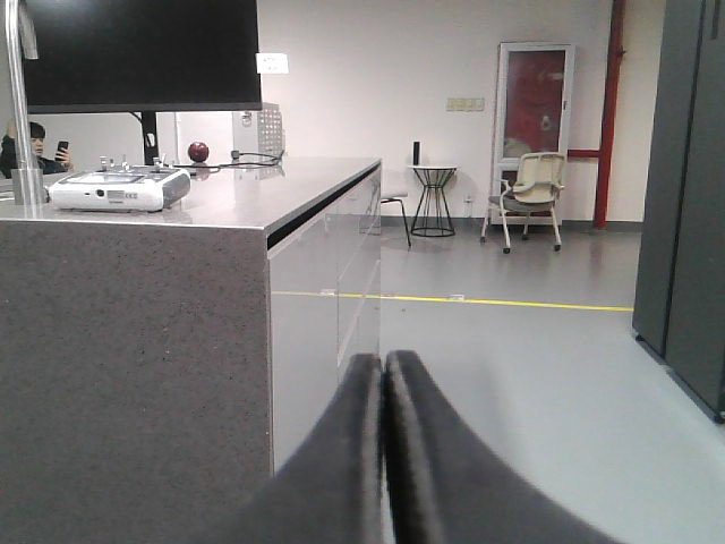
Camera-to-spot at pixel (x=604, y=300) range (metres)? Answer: The camera is 3.79m from the spot at pixel (x=604, y=300).
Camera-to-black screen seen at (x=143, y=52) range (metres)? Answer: It's about 1.54m away.
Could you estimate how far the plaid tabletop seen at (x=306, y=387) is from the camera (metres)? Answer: I can't find the plaid tabletop in this picture.
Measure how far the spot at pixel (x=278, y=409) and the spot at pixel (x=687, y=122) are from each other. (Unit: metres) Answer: I get 2.40m.
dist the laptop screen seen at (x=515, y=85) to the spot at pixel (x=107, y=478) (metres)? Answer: The camera can't see the laptop screen from here.
